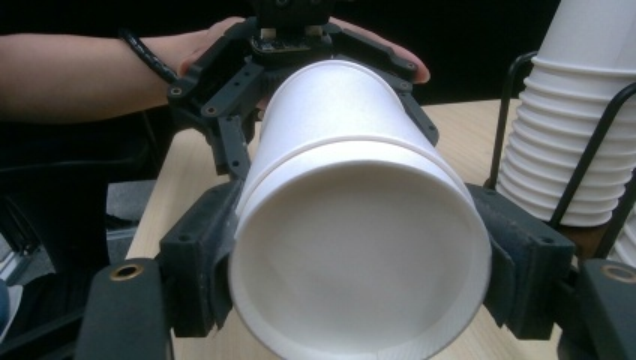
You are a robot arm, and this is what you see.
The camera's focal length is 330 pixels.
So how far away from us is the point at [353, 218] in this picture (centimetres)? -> 6.5 centimetres
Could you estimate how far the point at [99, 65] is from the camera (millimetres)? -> 292 millimetres
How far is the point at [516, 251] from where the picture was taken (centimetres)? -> 7.0 centimetres
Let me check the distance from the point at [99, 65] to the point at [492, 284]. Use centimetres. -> 34.5 centimetres
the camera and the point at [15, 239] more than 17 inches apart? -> Yes
